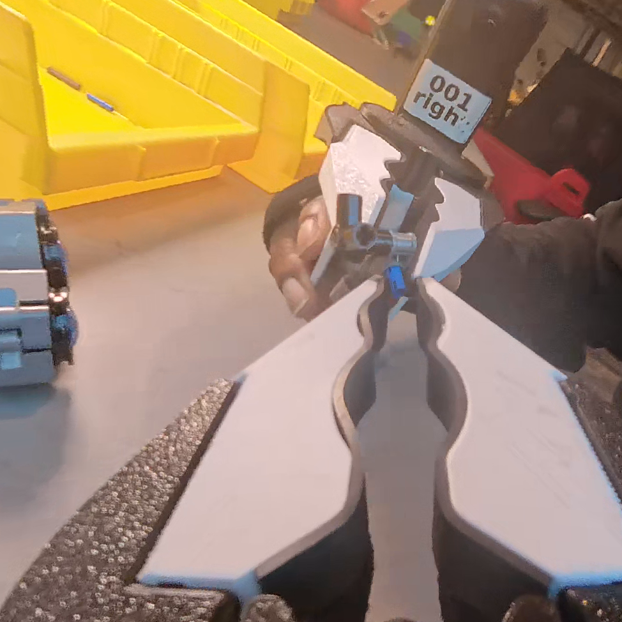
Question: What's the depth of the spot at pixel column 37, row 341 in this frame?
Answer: That's 199 mm.

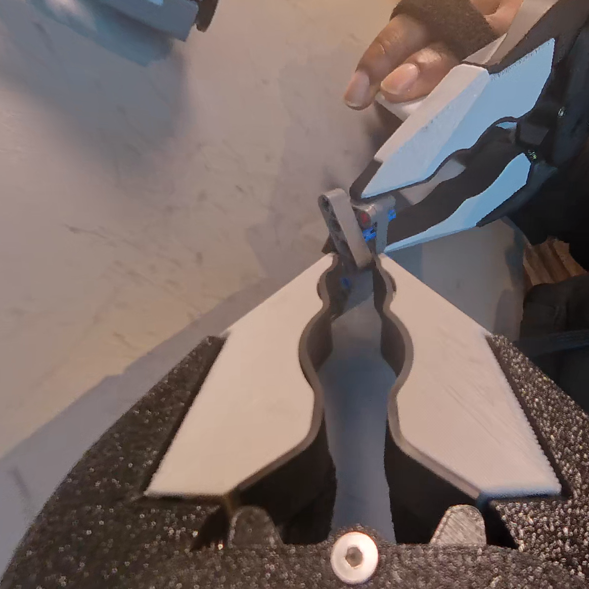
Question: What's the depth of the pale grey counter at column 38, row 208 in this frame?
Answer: That's 118 mm.

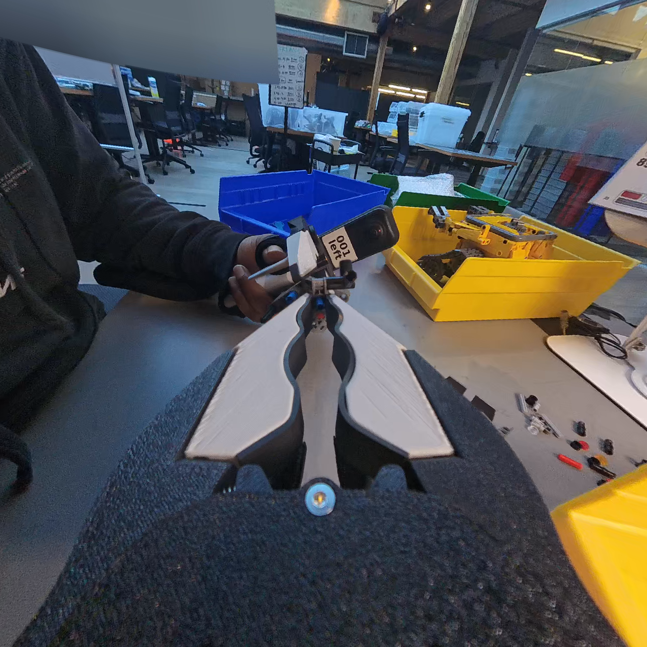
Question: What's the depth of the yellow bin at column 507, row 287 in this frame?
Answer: That's 357 mm.

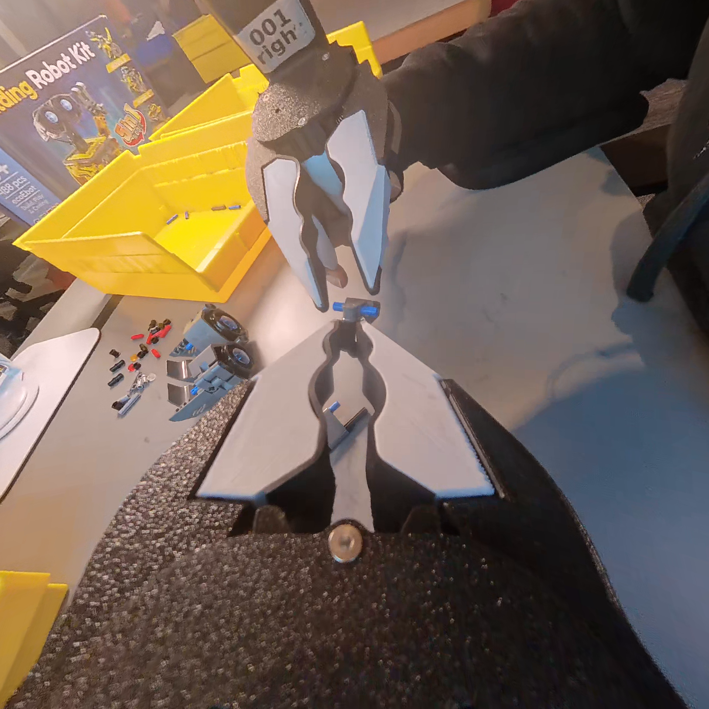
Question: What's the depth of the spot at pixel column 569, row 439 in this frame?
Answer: That's 159 mm.

